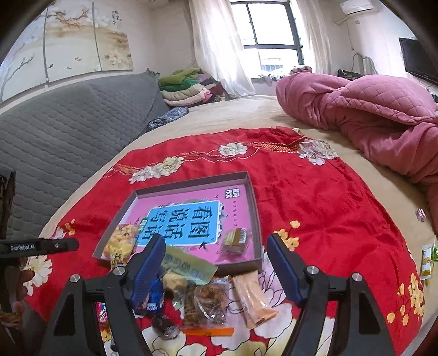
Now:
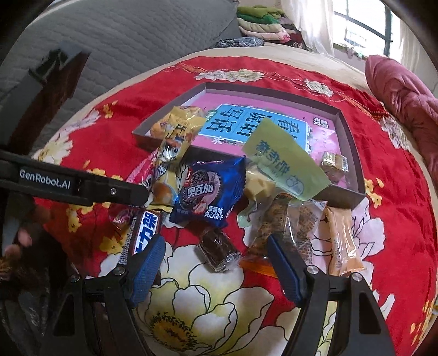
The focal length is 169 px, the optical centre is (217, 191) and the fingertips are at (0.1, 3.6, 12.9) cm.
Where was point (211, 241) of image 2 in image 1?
[156, 323]
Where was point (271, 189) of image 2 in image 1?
[183, 282]
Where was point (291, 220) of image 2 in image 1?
[201, 299]
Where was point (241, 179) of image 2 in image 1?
[160, 283]
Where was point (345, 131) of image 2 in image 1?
[251, 195]
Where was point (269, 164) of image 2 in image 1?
[177, 266]
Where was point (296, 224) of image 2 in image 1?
[207, 300]
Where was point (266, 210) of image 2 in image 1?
[185, 296]
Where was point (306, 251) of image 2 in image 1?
[218, 317]
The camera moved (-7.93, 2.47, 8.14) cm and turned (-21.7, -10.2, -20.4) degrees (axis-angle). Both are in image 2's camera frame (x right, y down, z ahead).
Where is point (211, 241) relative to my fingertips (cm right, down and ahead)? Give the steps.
Same point in image 1: (156, 323)
Lens distortion: too large to triangulate
Depth ≈ 12.7 cm
Right of the camera ≈ -0.4 cm
Down from the camera ≈ 3.9 cm
From the fingertips = (right, down, depth) − fingertips = (-0.4, 3.9, 12.7) − (0.1, 3.6, 12.9) = (-0.5, 0.3, -0.2) cm
Is that point where the fingertips would close? yes
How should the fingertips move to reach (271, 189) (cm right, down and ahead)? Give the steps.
Same point in image 1: (183, 282)
Lens distortion: too large to triangulate
Depth ≈ 14.4 cm
Right of the camera ≈ 4.8 cm
Down from the camera ≈ -0.2 cm
From the fingertips = (right, down, depth) − fingertips = (4.8, -0.2, 14.4) − (0.1, 3.6, 12.9) = (4.7, -3.8, 1.5) cm
Is that point where the fingertips would close? no
